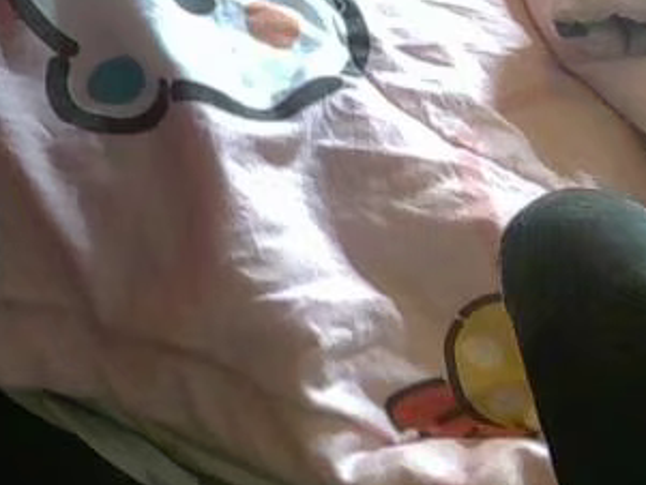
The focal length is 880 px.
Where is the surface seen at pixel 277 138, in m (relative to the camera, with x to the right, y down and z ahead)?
(-0.019, -0.043, 0.361)

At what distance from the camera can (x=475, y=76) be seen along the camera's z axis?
16.30 inches

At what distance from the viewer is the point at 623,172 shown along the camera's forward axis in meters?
0.381

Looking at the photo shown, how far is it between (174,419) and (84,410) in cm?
8.8

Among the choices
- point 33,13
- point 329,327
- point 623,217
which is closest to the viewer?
point 623,217

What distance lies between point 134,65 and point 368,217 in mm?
120

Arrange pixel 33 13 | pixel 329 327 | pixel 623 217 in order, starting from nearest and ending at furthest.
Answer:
1. pixel 623 217
2. pixel 329 327
3. pixel 33 13

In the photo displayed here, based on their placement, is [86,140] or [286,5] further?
[286,5]

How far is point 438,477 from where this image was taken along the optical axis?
32.1 cm

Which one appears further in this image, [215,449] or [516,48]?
[516,48]

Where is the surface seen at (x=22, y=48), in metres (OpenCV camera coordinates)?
(-0.137, -0.089, 0.380)

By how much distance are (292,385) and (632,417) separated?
0.831 ft

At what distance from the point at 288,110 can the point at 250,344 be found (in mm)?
104

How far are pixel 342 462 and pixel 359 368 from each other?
0.117ft

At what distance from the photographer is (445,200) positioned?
358 mm

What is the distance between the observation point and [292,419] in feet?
1.078

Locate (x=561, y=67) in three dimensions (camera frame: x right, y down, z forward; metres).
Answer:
(0.109, -0.081, 0.419)

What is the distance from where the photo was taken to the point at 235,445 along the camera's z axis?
1.149 feet

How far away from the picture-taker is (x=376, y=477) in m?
0.323

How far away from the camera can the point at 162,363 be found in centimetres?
35.3

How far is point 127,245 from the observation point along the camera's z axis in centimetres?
34.9

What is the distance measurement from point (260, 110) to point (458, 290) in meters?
0.108

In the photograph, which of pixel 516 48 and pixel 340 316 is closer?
pixel 340 316
